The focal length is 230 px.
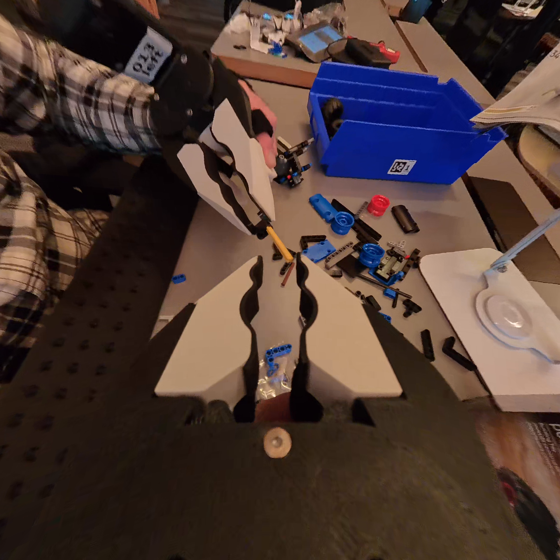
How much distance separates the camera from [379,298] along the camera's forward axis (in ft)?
1.049

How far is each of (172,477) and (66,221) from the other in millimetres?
368

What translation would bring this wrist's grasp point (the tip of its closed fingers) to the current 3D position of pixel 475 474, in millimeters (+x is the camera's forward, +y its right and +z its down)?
(-104, 40, 55)

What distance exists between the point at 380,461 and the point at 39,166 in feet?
2.319

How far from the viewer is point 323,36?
0.646 m

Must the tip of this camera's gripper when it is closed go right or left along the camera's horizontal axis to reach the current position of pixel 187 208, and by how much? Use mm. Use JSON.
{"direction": "left", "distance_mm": 134}

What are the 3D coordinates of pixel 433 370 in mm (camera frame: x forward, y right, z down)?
(69, 45, 26)

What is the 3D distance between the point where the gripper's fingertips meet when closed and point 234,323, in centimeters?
7.7

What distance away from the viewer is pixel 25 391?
0.204m

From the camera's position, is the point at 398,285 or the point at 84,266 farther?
the point at 398,285

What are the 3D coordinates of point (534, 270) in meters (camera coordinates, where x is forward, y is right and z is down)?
(0.380, 0.411, -0.015)

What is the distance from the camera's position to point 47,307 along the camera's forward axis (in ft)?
0.788

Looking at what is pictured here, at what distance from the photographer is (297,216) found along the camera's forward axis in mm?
378

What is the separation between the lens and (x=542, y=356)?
300 mm

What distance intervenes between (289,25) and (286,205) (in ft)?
2.115

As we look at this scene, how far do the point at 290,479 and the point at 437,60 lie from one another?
1.158m

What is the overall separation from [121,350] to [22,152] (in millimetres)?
564

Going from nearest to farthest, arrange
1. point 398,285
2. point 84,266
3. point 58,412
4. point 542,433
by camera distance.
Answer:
point 542,433 < point 58,412 < point 84,266 < point 398,285

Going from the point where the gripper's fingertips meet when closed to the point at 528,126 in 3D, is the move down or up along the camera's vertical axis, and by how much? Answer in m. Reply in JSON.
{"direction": "up", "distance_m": 0.146}

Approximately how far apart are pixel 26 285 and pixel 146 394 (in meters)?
0.253

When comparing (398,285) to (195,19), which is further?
(195,19)

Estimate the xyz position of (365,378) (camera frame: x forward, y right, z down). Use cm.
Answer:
(6.7, 2.4, 2.8)

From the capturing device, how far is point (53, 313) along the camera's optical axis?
0.239 meters

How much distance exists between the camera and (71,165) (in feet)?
1.553

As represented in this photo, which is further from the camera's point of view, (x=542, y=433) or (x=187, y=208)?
(x=187, y=208)

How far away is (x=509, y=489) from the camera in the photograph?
0.597 feet

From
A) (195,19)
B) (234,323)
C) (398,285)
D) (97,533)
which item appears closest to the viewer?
(97,533)
